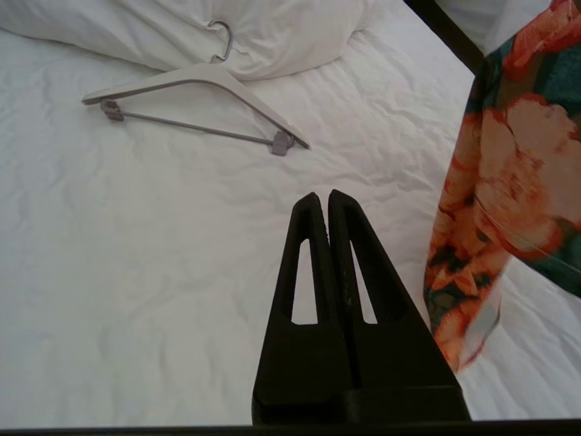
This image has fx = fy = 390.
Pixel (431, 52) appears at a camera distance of 101.2 centimetres.
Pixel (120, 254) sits 60.2 centimetres from the camera.
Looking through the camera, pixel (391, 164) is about 77.7 centimetres away.
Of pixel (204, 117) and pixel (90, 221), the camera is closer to pixel (90, 221).
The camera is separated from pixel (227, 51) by 80.7 centimetres.
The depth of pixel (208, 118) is 78.6 centimetres.
